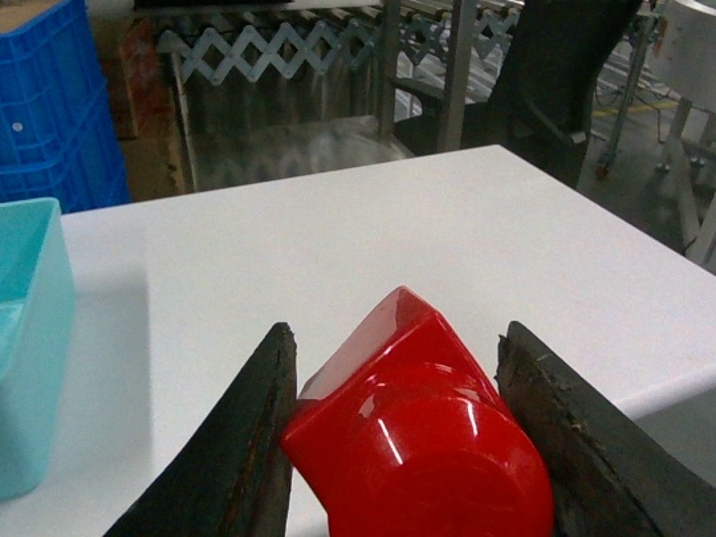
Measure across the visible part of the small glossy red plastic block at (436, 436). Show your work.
Physical span ≈ 2.9 cm
Opposite edges: (326, 510), (498, 395)
Apparent span = √((498 − 326)² + (510 − 395)²) = 207 px
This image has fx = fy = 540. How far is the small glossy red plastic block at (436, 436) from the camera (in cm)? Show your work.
Depth = focal length × physical span / apparent span = 540 × 2.9 / 207 = 7.6 cm
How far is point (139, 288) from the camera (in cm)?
54.3
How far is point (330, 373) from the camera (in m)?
0.087
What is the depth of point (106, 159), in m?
0.943
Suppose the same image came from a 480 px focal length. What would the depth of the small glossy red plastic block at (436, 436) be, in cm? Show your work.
Depth = focal length × physical span / apparent span = 480 × 2.9 / 207 = 6.7 cm
